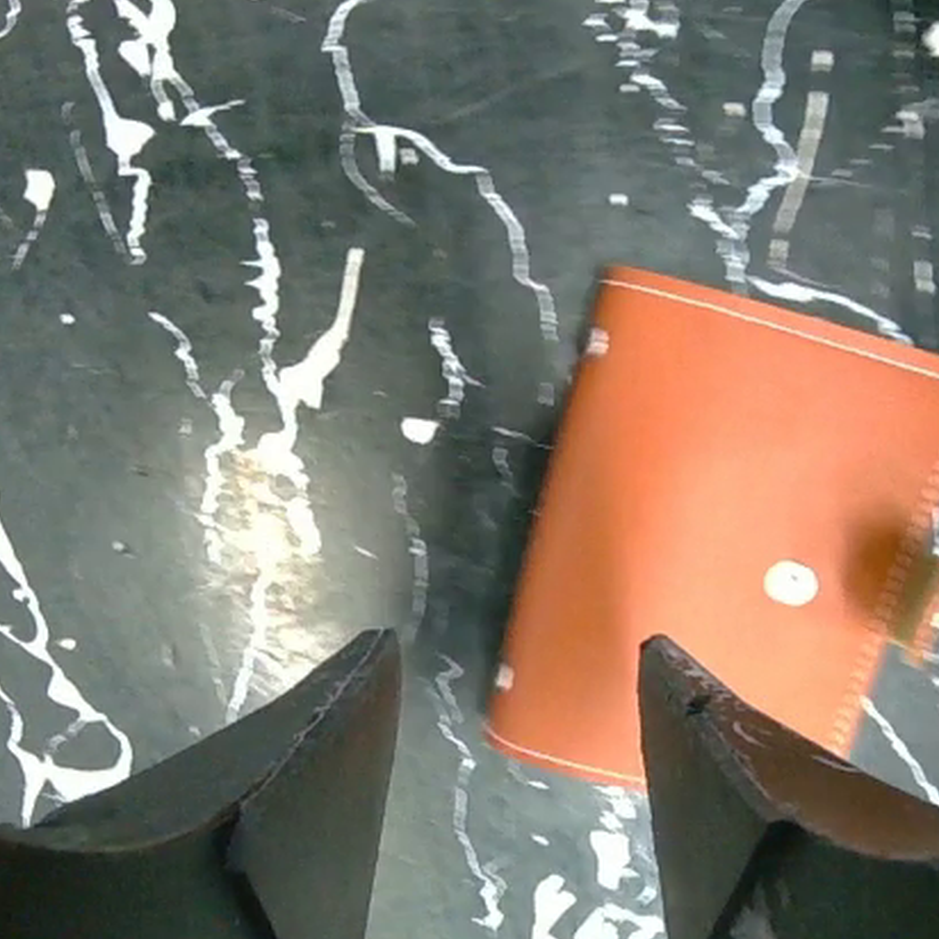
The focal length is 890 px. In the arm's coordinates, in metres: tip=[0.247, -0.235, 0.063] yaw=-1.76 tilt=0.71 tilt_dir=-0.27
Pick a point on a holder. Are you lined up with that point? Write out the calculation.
Holder: at (741, 520)
Going straight down, the gripper lands at: (501, 589)
Error right in the image ≈ 0.049 m
Error up in the image ≈ 0.017 m
Image right, in the arm's axes = (cos(yaw), sin(yaw)) = (cos(-1.76), sin(-1.76)) = (-0.188, -0.982)
Image up, in the arm's axes = (-sin(yaw), cos(yaw)) = (0.982, -0.188)
Move = error right × image right + error up × image up = 0.049 × (-0.188, -0.982) + 0.017 × (0.982, -0.188) = (0.007, -0.051) m
Goal = tip + move = (0.247, -0.235) + (0.007, -0.051) = (0.254, -0.286) m
Length of the move = √(0.007² + (-0.051)²) = 0.051 m
Lined up (within 0.02 m)? 0.051 ≥ 0.02, so no
